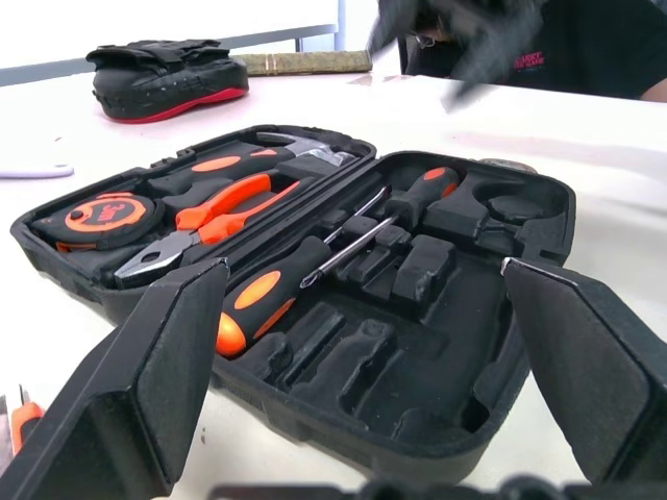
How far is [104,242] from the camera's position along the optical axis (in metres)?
0.222

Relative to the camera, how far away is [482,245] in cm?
24.0

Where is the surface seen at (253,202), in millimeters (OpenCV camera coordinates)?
(-52, -32, 271)

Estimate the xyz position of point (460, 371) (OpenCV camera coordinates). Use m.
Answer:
(0.052, 0.050, 0.170)

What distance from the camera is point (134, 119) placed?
0.500 metres

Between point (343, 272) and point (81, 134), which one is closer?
point (343, 272)

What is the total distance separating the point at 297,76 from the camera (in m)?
0.751

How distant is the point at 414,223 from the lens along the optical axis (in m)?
0.256

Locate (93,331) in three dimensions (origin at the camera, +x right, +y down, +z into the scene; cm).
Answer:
(-11.5, 3.8, 19.5)

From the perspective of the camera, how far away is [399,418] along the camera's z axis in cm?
15.2

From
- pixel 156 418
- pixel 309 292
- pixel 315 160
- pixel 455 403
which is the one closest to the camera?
pixel 156 418

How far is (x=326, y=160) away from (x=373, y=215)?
87 millimetres

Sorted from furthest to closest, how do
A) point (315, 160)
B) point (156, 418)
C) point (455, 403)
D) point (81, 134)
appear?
point (81, 134), point (315, 160), point (455, 403), point (156, 418)

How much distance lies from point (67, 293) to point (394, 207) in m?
0.193

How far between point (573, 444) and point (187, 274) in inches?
3.23

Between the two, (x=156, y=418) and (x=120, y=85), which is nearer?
(x=156, y=418)

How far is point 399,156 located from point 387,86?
15.12 inches

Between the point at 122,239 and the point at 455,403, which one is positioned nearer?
the point at 455,403

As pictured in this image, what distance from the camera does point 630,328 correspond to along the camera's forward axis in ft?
0.217

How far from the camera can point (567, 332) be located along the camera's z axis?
0.077 meters

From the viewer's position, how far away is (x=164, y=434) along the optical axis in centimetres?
6.6

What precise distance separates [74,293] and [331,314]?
0.461ft

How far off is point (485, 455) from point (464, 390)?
26 mm
